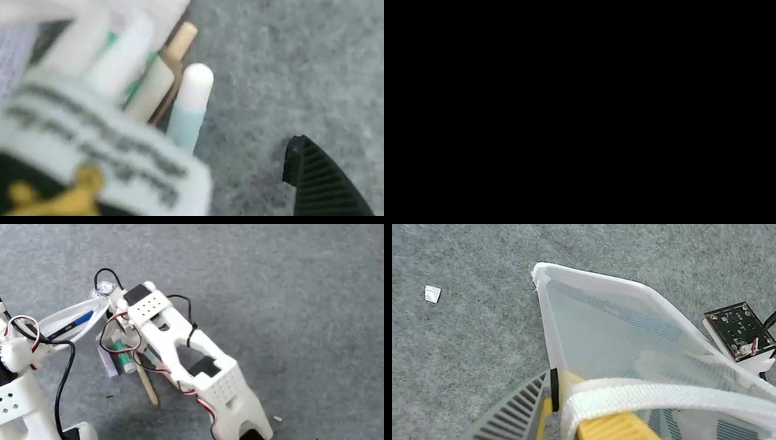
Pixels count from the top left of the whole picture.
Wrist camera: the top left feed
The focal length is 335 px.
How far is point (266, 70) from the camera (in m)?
0.111
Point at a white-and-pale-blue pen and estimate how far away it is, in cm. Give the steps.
Position in the image: (189, 100)
Opposite edges: (174, 101), (206, 111)
Size in the image = √((206 − 174)² + (111 − 101)²) = 34 px
Actual size ≈ 1.1 cm
Depth = focal length × actual size / size in the image = 335 × 1.1 / 34 = 10.8 cm
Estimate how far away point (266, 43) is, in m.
0.106
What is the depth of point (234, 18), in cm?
10.3
